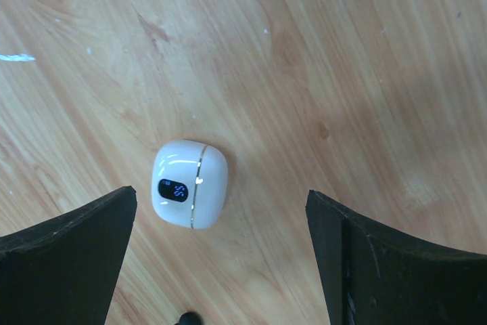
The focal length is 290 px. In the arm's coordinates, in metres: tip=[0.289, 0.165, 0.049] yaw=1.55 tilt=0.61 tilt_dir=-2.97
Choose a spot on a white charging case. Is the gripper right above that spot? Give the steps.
White charging case: at (191, 166)
Going straight down, the gripper lands at: (226, 181)
Error right in the image ≈ -0.019 m
Error up in the image ≈ 0.012 m
Image right, in the arm's axes = (cos(yaw), sin(yaw)) = (cos(1.55), sin(1.55)) = (0.021, 1.000)
Image up, in the arm's axes = (-sin(yaw), cos(yaw)) = (-1.000, 0.021)
Move = error right · image right + error up · image up = -0.019 · (0.021, 1.000) + 0.012 · (-1.000, 0.021) = (-0.012, -0.019) m
Target = tip + move = (0.289, 0.165) + (-0.012, -0.019) = (0.277, 0.146) m
Length of the move = √((-0.012)² + (-0.019)²) = 0.022 m
Lined up (within 0.02 m)? 0.022 ≥ 0.02, so no
